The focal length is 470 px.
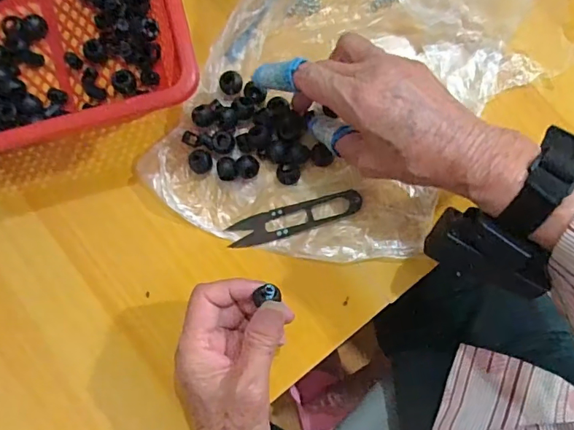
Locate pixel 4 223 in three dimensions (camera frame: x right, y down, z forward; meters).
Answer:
(-0.213, 0.006, 0.361)

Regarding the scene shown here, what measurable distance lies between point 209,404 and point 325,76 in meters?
0.210

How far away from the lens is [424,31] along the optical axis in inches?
14.23

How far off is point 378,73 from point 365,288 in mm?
155

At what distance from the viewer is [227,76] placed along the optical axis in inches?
14.03

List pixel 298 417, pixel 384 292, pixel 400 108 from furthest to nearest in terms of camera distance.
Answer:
pixel 298 417 → pixel 384 292 → pixel 400 108

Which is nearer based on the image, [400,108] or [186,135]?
[400,108]

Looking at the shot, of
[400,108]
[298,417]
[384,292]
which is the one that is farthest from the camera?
[298,417]

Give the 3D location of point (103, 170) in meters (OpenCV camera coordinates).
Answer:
(-0.141, -0.034, 0.365)

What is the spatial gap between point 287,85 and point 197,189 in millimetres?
109

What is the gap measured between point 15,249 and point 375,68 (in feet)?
0.959

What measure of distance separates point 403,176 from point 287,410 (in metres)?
0.651

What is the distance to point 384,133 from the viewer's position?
0.272 m

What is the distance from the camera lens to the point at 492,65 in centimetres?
35.6

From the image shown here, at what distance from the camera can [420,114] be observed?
27.2 cm

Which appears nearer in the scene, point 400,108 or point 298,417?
point 400,108

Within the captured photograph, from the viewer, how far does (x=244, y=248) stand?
354mm

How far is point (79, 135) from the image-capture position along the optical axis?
0.366 meters

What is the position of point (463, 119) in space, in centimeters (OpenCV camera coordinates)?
(10.5, -5.7, 27.5)

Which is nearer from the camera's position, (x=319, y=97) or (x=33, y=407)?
(x=319, y=97)

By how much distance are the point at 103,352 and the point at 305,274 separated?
0.158 meters

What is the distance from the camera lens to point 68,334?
1.152ft

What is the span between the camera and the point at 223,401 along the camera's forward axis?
0.279 metres
